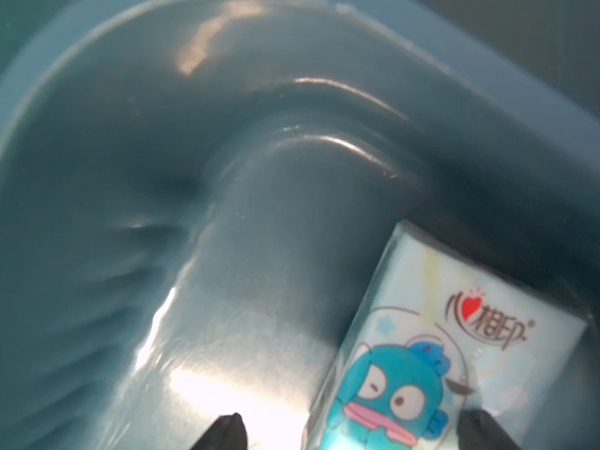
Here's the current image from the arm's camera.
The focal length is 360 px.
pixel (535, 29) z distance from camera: 10.0 centimeters
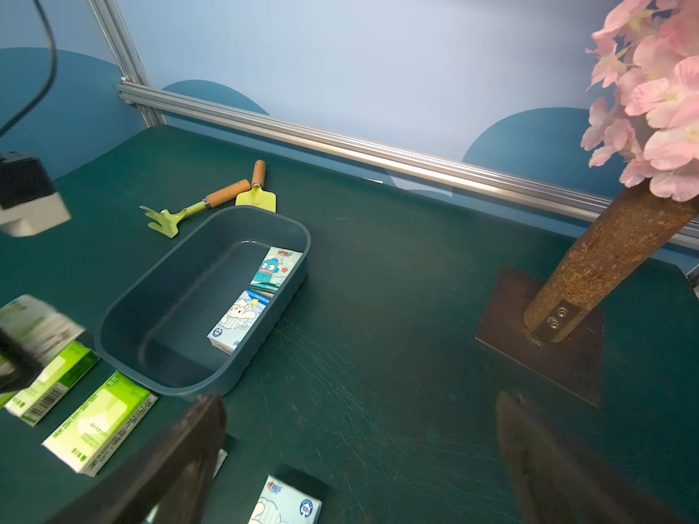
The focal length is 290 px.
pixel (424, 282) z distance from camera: 45.8 centimeters
